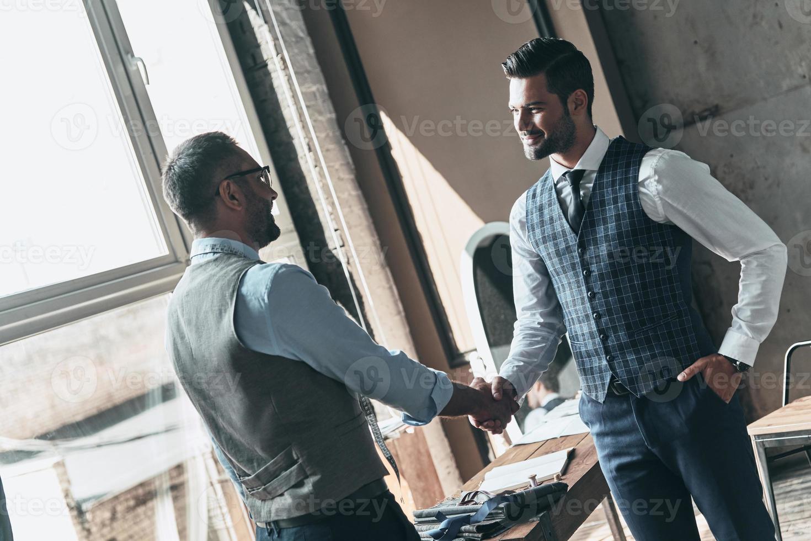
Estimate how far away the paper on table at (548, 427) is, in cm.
260.2
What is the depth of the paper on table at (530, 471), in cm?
214.8
